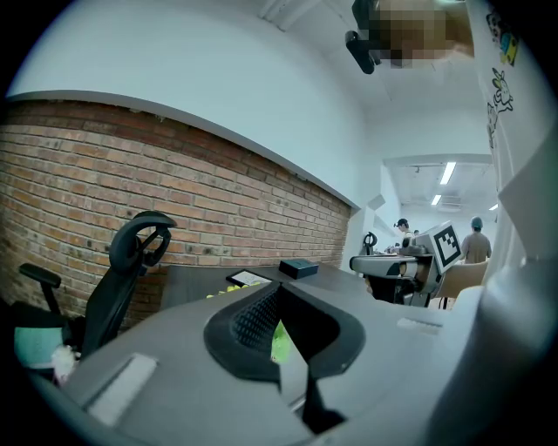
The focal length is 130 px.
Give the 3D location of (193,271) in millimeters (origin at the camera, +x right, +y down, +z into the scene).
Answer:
(-400, 233, 523)

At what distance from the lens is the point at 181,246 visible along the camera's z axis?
53.2 cm

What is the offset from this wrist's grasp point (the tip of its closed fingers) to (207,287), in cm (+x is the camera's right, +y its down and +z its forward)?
(-28.3, 20.3, 32.6)

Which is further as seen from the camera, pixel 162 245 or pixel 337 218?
pixel 337 218

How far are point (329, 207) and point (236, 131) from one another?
100.9 cm

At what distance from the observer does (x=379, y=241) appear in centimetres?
256.0

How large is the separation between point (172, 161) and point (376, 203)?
195.3 cm

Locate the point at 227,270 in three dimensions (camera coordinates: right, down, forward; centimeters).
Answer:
(-27.1, 25.9, 63.9)

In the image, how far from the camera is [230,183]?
651mm

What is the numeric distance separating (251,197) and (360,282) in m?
0.91

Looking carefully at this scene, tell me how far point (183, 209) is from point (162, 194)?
0.383 feet

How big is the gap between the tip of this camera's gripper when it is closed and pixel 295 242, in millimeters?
883

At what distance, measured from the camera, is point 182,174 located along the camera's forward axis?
1.654 feet

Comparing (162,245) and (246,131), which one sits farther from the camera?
(246,131)

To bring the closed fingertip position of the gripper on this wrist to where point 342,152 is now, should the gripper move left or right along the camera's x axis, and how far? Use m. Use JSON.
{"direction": "right", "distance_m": 0.560}

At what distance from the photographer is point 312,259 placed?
1138 millimetres

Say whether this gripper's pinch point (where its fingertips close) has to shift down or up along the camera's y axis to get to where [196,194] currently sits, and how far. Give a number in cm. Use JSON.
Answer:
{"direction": "up", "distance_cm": 17.8}

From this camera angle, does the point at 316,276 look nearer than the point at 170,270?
No

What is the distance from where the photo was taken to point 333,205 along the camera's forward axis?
126.1cm

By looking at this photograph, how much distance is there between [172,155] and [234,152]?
0.31 m

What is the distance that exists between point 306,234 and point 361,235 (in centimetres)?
81.3

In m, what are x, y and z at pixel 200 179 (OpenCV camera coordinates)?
(-0.376, -0.197, 0.559)

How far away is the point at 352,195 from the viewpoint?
48.56 inches

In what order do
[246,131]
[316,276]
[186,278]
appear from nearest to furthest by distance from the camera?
[186,278], [246,131], [316,276]

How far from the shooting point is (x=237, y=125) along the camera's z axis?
50.1 centimetres

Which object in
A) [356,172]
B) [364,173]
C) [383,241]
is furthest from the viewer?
[383,241]

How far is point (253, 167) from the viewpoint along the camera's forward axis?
715 millimetres
